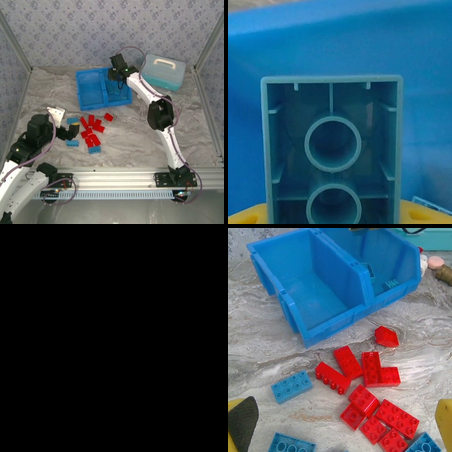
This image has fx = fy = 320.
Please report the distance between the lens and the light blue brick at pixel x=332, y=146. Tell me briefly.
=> The depth is 3.3 inches.
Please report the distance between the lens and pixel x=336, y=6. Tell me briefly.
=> The depth is 5.0 inches.
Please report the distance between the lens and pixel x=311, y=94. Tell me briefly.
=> The depth is 3.1 inches.
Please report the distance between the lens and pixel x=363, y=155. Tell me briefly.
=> The depth is 3.3 inches.
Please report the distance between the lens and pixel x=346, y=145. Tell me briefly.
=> The depth is 3.2 inches.
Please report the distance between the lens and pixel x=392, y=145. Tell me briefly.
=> The depth is 2.8 inches.
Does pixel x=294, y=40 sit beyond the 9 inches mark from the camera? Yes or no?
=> No
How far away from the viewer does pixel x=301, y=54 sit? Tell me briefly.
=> Around 5.9 inches.
